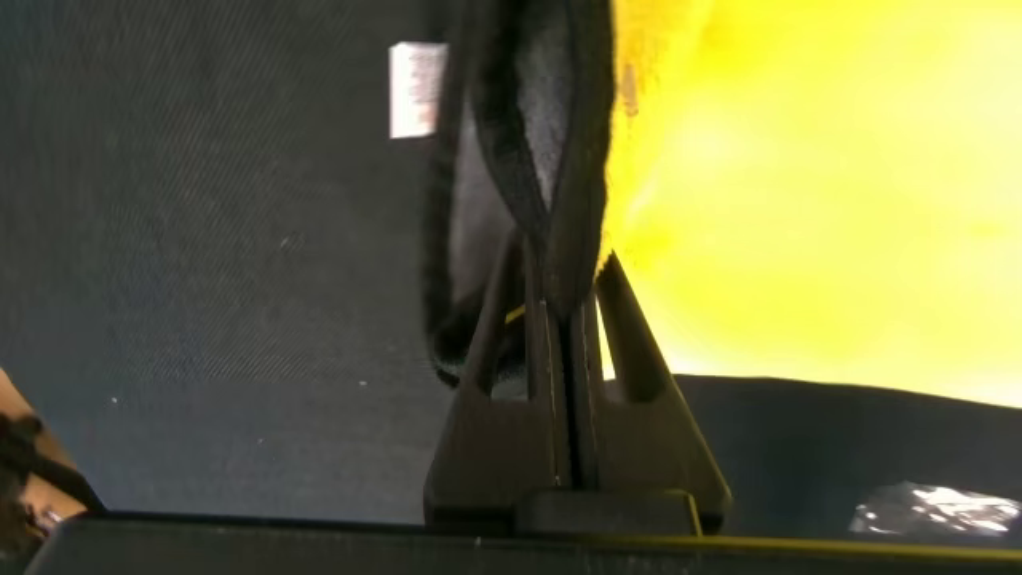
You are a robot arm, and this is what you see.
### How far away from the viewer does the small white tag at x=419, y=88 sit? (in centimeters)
16.2

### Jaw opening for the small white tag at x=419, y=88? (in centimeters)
1.6

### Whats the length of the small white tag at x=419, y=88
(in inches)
1.1

